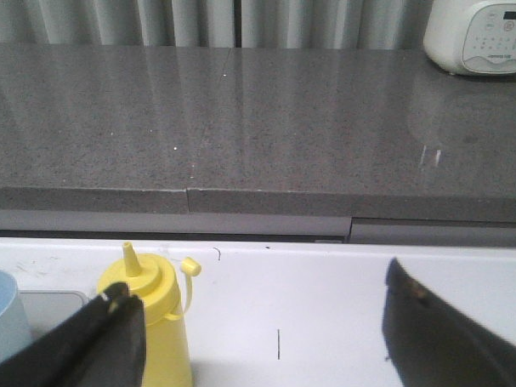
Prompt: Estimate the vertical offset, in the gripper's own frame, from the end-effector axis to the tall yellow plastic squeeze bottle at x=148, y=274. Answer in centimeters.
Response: 9.8 down

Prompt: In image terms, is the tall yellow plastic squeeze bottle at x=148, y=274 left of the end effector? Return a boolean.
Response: true

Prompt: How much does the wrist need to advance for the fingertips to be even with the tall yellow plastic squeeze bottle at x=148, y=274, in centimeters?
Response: 17.9

